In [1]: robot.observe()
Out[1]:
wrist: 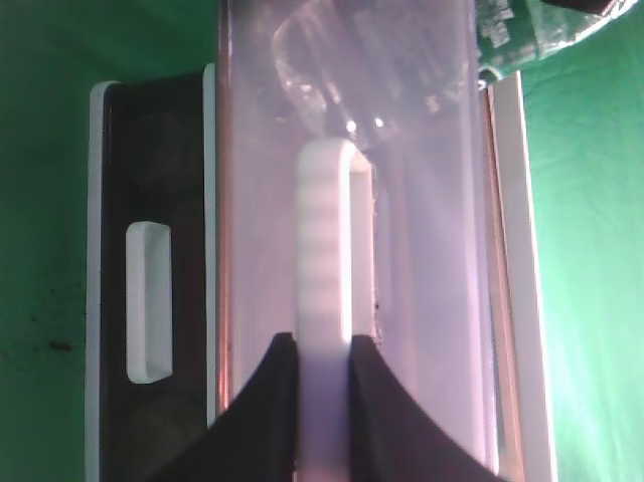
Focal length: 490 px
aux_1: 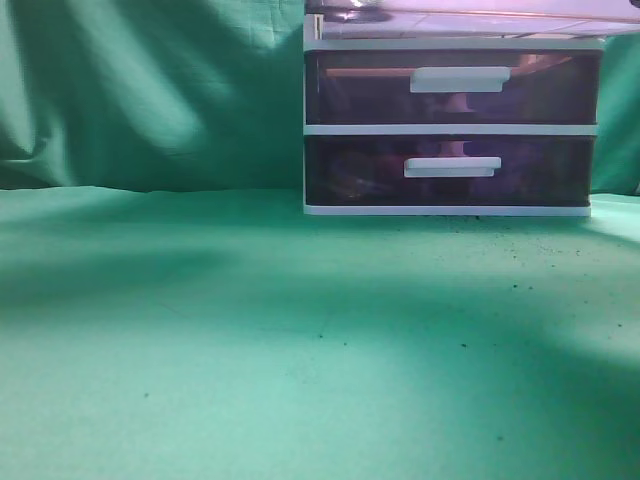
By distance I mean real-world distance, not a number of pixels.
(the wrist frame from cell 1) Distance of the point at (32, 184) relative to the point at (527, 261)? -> approximately 29.7 cm
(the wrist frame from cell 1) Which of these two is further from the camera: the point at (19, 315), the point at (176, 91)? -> the point at (176, 91)
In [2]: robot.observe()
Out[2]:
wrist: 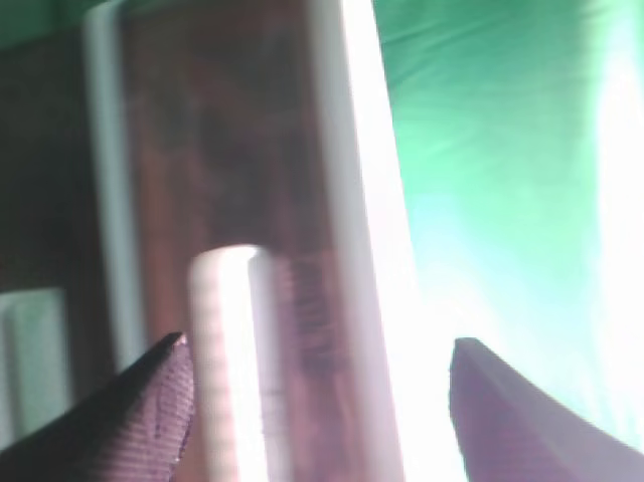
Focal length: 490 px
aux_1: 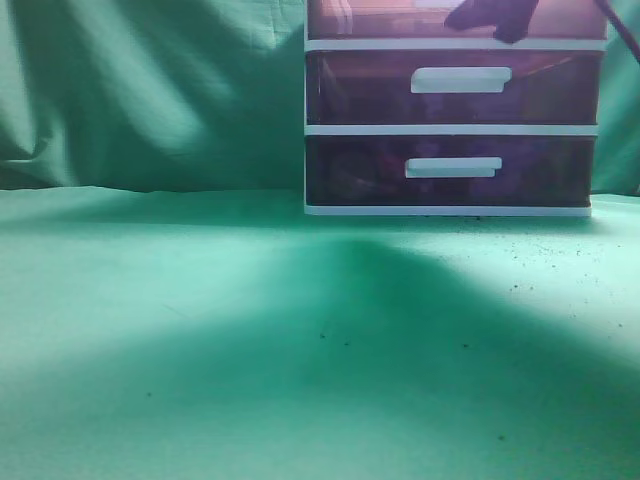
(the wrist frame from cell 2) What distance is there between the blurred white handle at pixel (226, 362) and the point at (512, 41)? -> approximately 32.8 cm
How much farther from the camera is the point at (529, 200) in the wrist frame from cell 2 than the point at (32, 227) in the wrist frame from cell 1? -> 6.6 cm
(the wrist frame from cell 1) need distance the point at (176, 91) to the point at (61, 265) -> approximately 14.0 cm
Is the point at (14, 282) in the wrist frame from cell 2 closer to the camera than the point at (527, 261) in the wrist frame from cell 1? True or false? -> true
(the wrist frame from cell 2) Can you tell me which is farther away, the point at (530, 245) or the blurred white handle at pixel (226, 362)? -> the point at (530, 245)
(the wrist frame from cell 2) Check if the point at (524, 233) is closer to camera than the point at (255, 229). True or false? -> false
